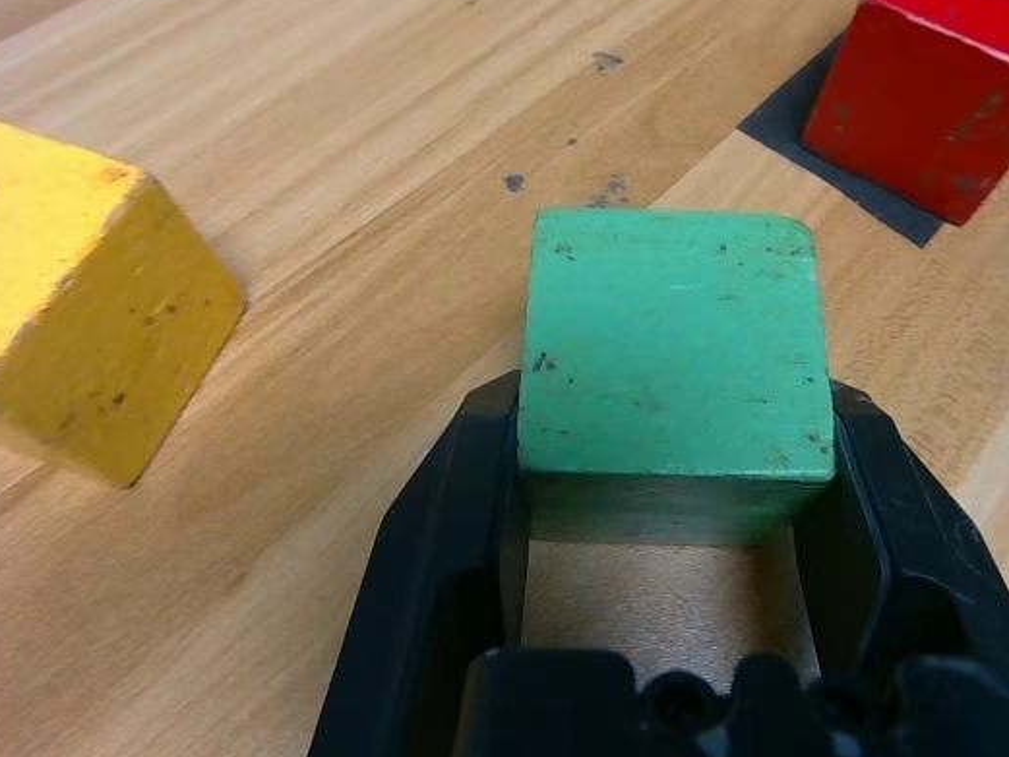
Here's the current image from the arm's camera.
What's the green cube seen at [676, 368]'s width in mm? Number only. 38
How far off is the green cube seen at [676, 368] from whoever took this picture in mm? Number only. 94
